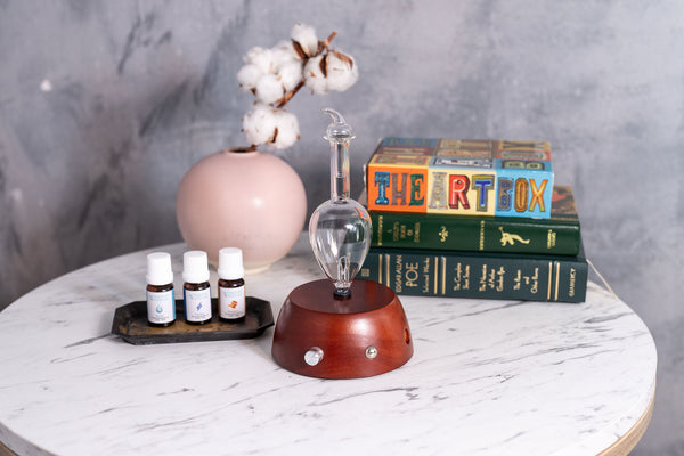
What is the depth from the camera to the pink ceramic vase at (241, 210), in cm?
114.9
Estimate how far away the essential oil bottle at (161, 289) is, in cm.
96.3
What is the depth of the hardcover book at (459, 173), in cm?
109.4
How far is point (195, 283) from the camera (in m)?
0.97
